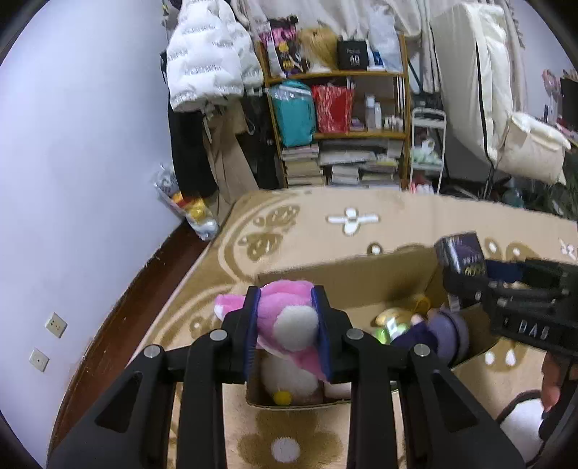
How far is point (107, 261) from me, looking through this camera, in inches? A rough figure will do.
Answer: 31 in
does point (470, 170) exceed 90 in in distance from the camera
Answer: no
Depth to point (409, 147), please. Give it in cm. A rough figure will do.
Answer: 94 cm
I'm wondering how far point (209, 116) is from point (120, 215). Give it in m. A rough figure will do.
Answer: 0.62 m
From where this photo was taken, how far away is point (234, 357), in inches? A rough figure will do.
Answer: 3 in
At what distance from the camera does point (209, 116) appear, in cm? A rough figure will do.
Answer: 88 cm
